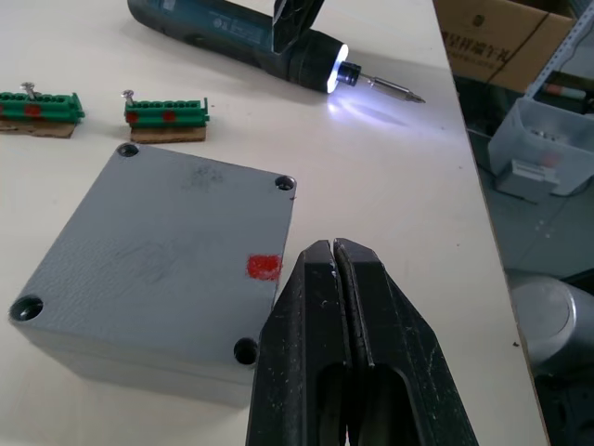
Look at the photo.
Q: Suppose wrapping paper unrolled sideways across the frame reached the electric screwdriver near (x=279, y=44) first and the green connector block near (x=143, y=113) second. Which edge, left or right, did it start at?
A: right
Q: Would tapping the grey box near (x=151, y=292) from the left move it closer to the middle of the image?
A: yes
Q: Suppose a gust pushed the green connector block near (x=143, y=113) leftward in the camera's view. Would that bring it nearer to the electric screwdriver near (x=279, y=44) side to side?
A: no
